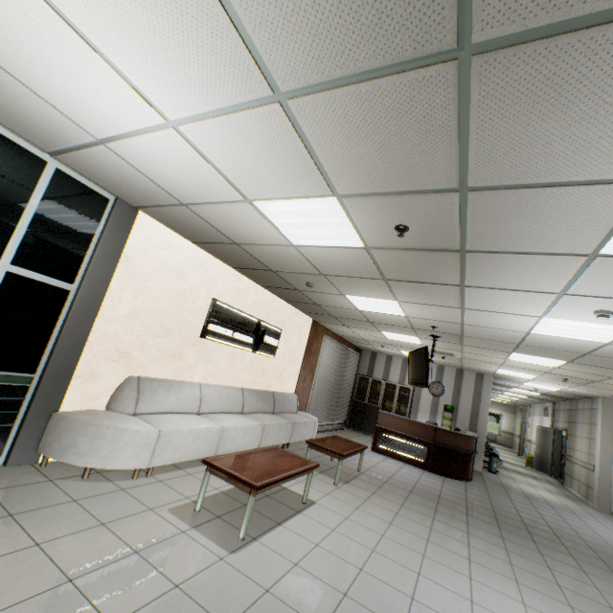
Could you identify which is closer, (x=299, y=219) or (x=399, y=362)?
(x=299, y=219)

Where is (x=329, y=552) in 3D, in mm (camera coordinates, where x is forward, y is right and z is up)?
(3246, 238, -2602)

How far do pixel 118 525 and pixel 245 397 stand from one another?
3.64 m

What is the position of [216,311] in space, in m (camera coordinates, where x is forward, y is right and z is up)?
(5.65, -1.65, -0.10)

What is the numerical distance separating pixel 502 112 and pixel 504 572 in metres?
5.03

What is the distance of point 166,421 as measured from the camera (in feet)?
13.8

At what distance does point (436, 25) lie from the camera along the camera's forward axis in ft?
4.30

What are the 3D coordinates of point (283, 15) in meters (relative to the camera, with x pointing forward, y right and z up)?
(1.42, -0.11, 1.35)

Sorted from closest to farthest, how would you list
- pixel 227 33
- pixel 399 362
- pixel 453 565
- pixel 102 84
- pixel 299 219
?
pixel 227 33
pixel 102 84
pixel 299 219
pixel 453 565
pixel 399 362

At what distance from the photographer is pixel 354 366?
12609 mm

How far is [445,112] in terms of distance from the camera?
66.4 inches

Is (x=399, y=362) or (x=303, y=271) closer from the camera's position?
(x=303, y=271)

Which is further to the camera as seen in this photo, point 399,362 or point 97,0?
point 399,362

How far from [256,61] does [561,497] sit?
44.1 ft

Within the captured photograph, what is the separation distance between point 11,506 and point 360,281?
453 cm

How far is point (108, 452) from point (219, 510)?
143 centimetres

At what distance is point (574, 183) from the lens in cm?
195

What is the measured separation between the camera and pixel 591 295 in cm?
335

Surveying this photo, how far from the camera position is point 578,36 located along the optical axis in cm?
123

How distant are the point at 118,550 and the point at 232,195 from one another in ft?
10.8

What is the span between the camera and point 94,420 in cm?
354

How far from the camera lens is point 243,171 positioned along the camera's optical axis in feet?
8.88

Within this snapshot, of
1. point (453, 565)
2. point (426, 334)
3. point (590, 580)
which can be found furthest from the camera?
point (426, 334)
